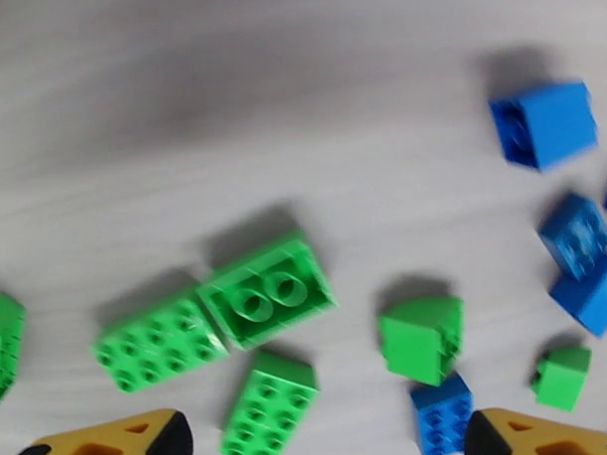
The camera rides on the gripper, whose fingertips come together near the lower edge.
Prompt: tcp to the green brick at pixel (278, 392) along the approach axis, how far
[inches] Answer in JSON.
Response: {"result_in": 2.8}

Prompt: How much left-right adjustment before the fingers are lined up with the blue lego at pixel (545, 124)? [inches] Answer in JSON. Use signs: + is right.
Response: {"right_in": 3.7}

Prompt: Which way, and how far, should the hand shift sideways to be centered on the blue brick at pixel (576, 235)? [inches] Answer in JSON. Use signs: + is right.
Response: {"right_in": 5.1}

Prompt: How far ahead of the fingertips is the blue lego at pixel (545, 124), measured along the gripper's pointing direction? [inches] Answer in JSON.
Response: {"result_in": 3.8}

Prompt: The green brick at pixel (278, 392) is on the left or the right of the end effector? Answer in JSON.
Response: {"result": "left"}

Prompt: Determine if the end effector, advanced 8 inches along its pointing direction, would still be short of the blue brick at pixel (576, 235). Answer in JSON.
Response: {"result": false}

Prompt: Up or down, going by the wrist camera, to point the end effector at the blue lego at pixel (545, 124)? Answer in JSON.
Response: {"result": "up"}

